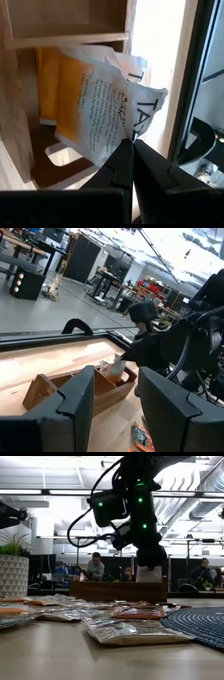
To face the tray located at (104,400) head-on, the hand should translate 0.2 inches left and 7.4 inches down.
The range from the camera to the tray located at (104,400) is 15.5 inches.
